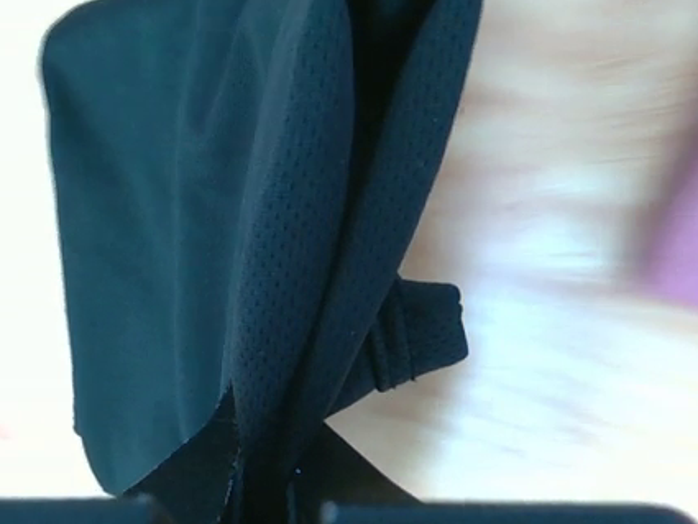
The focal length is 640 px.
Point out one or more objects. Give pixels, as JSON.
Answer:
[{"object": "black cloth", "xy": [248, 191]}]

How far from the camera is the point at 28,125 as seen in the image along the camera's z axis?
254mm

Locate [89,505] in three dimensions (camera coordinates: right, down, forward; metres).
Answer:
(-0.014, 0.013, 0.032)

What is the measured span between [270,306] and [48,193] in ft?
0.690

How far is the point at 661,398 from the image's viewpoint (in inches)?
9.93

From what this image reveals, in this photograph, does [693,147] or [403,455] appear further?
[403,455]

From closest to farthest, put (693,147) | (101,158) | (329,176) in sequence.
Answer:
(329,176), (693,147), (101,158)

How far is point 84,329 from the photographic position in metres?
0.268

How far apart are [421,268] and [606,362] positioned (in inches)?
3.09

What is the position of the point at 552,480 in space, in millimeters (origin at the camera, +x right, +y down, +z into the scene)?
(82, 89, 264)

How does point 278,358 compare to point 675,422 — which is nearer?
point 278,358

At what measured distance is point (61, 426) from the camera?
0.285 metres

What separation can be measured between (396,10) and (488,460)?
21.3cm

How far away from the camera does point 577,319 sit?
24.9 cm

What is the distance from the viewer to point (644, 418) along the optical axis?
0.835ft

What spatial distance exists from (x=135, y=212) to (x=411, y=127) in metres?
0.187

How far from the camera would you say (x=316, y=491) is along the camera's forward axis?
7.9cm

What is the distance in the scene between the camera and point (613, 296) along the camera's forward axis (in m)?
0.246
